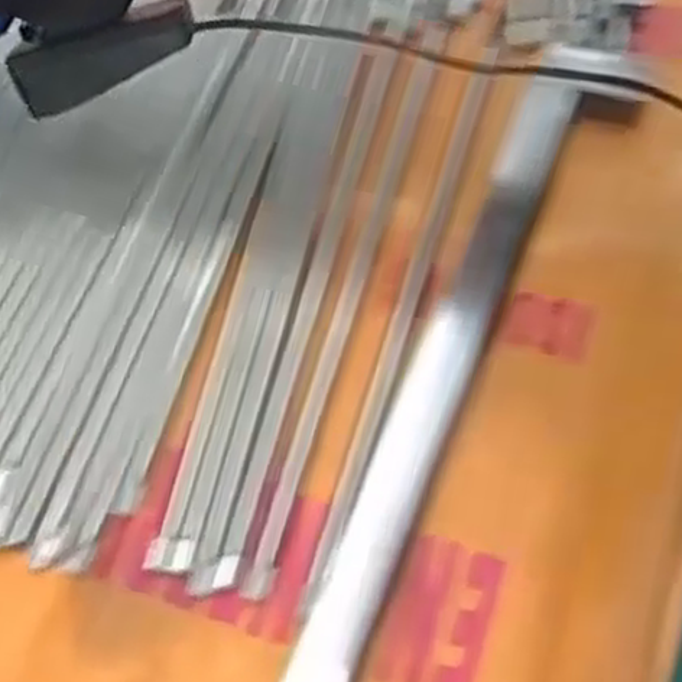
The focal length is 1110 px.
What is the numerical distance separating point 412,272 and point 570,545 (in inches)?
4.99

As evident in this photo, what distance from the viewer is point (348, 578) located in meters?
0.40

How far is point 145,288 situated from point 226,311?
0.04 m

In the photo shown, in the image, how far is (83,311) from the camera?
0.47 metres

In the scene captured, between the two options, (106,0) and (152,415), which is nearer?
(106,0)

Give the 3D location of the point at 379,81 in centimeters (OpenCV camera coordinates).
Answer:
(1.6, -10.9, 46.6)

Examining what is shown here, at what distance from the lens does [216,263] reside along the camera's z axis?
465mm

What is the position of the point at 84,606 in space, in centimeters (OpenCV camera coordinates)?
(-9.7, 10.1, 42.0)

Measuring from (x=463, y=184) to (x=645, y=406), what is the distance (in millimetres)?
119

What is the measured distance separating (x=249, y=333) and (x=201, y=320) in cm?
2.1

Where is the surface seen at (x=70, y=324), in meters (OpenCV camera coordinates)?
(-0.114, -0.007, 0.463)

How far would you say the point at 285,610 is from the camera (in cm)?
40.9

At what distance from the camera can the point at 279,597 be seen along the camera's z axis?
0.41 m

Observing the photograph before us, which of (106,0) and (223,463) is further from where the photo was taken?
(223,463)

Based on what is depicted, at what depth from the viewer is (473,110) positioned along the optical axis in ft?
1.53

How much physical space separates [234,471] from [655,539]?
16.1cm

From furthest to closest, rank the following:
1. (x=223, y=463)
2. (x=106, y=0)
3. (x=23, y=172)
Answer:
(x=23, y=172) → (x=223, y=463) → (x=106, y=0)

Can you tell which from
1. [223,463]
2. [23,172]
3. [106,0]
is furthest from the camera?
[23,172]

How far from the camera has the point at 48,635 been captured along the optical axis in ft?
1.37

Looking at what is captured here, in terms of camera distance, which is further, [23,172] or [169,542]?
[23,172]

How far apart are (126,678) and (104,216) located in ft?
0.63

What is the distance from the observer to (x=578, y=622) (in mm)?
407

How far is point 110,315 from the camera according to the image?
0.46 metres
